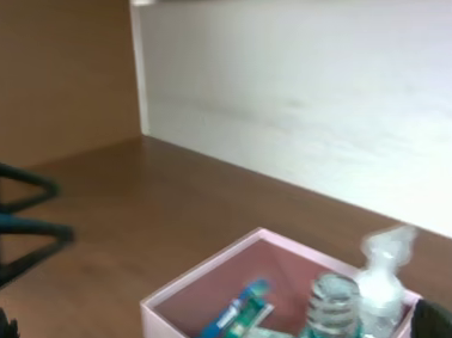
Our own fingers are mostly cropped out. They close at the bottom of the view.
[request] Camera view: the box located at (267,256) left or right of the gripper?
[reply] That's right.
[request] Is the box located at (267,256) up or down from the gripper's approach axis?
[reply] The gripper should go down.
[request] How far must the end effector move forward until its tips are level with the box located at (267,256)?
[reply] 13.4 inches more.
